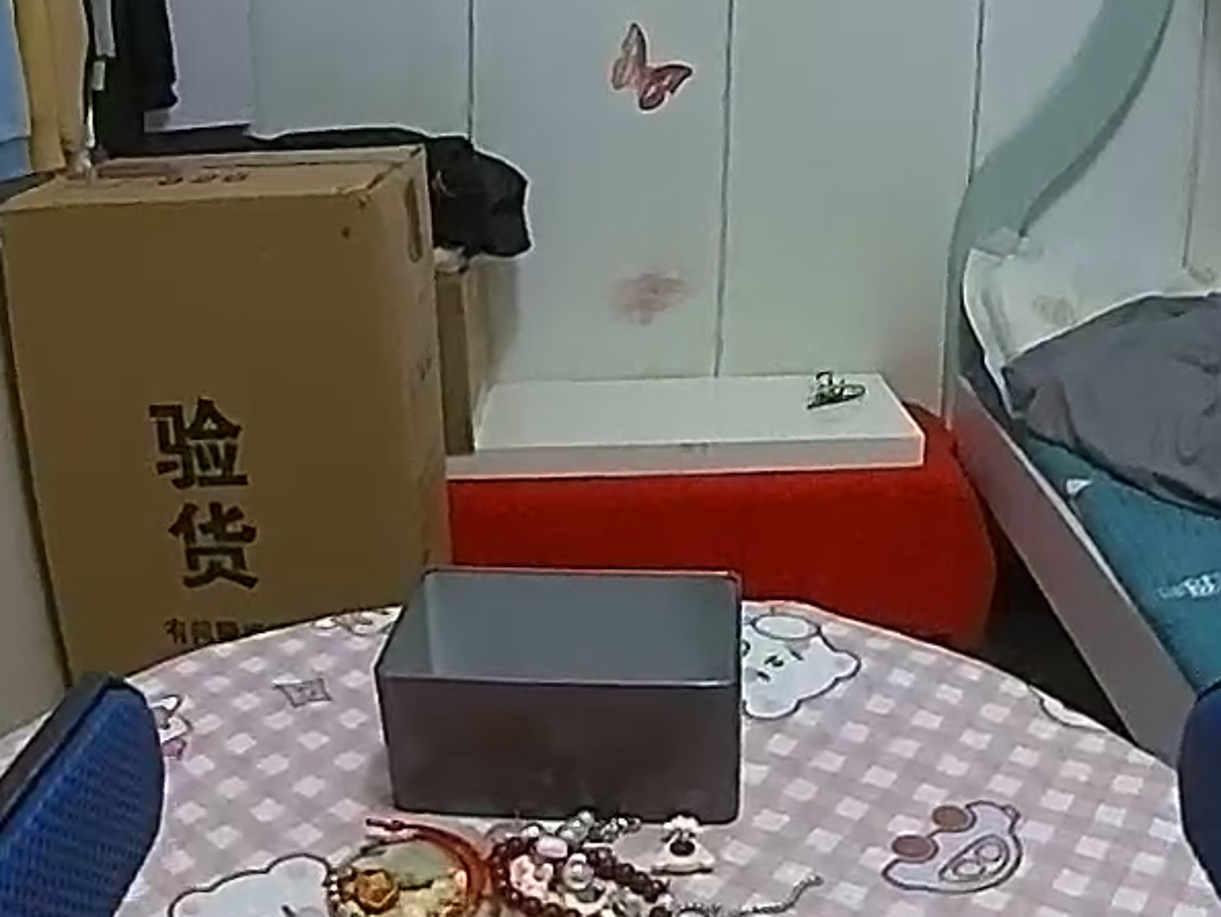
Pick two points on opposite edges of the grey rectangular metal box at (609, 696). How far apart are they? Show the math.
Actual size ≈ 14.1 cm
Endpoints: (378, 693), (742, 699)
Size in the image = √((742 - 378)² + (699 - 693)²) = 364 px
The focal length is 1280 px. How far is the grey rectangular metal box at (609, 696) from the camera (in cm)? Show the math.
Depth = focal length · actual size / size in the image = 1280 · 14.1 / 364 = 49.6 cm
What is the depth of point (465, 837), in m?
0.47
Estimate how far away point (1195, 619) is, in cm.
117.1
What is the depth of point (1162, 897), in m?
0.42
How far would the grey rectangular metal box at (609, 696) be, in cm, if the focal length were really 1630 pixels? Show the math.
Depth = focal length · actual size / size in the image = 1630 · 14.1 / 364 = 63.1 cm
